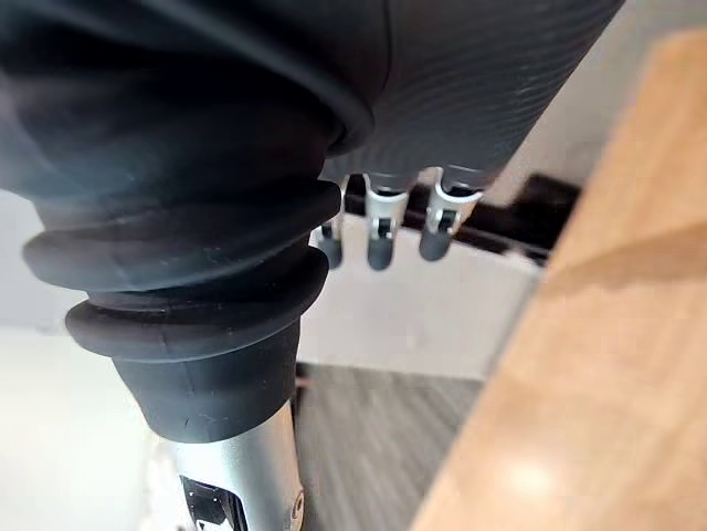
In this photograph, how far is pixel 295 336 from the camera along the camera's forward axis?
75mm

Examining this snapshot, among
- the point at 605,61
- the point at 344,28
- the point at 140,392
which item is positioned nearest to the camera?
the point at 344,28

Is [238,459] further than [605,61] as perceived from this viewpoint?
No

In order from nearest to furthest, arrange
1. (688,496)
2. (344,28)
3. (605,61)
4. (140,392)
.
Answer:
(344,28), (140,392), (688,496), (605,61)

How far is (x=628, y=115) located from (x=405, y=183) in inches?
5.71

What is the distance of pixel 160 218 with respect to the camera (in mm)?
44

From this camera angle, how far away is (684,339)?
13.7 centimetres

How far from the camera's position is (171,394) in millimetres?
64

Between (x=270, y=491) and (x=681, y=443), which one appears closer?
(x=270, y=491)

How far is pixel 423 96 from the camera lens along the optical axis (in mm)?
61

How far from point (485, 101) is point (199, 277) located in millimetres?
61

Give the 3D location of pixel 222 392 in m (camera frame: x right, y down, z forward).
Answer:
(-0.024, 0.022, 0.065)

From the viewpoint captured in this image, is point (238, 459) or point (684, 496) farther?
point (684, 496)

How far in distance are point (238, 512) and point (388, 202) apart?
0.117 m

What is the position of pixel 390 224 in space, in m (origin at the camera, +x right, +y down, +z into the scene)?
(0.021, -0.025, 0.155)

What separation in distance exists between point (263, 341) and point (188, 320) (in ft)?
0.049

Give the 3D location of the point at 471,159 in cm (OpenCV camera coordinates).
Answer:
(3.4, -3.2, 9.0)

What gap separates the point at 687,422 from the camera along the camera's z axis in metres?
0.131

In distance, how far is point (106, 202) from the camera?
43mm

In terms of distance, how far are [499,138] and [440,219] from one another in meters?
0.068

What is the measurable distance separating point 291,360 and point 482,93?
0.066 metres

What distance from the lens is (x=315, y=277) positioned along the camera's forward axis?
0.230 feet

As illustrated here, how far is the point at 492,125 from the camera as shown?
7.4 cm
